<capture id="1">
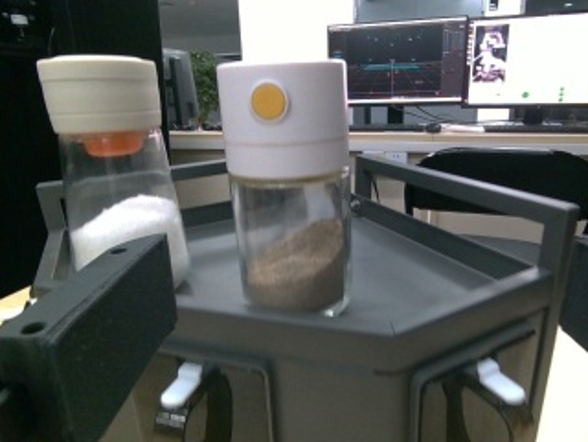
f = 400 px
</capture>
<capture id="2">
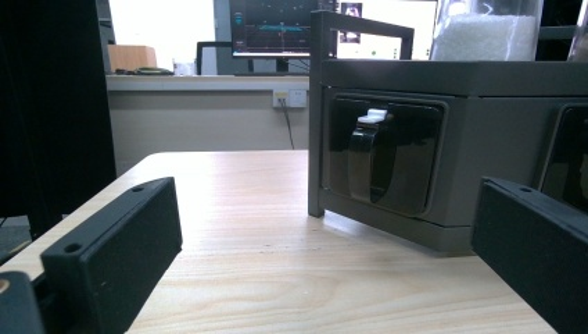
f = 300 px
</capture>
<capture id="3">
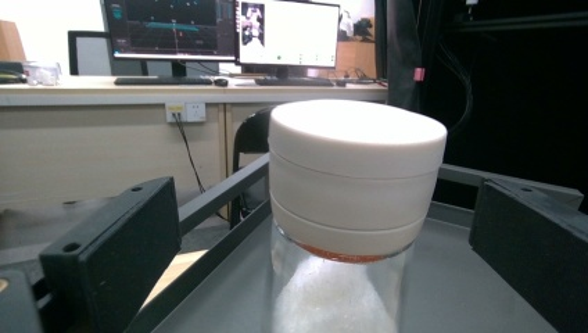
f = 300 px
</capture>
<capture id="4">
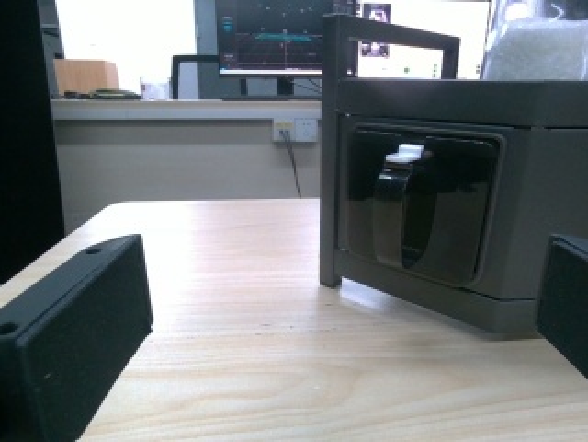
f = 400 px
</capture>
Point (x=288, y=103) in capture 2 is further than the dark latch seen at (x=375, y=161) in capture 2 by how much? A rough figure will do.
about 4ft
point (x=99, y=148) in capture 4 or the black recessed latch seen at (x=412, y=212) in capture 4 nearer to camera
the black recessed latch seen at (x=412, y=212) in capture 4
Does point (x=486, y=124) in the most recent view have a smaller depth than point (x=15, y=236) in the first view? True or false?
true
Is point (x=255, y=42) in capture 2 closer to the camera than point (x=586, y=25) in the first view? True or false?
false
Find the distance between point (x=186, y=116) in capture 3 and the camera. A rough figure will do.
about 4ft
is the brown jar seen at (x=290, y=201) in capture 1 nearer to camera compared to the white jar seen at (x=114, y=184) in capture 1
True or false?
true
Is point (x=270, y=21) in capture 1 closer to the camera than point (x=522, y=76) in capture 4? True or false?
false
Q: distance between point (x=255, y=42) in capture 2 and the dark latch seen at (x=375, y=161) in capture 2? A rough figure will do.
about 6ft
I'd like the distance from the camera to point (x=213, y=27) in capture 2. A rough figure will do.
about 11ft
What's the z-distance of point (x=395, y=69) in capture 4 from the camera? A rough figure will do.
about 1ft
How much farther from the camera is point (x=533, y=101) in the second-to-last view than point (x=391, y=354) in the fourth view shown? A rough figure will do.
3ft
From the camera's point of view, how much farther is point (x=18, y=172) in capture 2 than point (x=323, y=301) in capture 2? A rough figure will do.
about 3ft
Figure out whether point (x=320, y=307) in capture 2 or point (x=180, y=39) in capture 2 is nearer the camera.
point (x=320, y=307) in capture 2
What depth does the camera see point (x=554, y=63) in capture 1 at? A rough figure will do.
about 5ft
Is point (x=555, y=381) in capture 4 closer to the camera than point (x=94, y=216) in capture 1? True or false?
true
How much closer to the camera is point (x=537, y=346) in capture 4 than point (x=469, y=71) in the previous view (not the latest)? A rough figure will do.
4ft
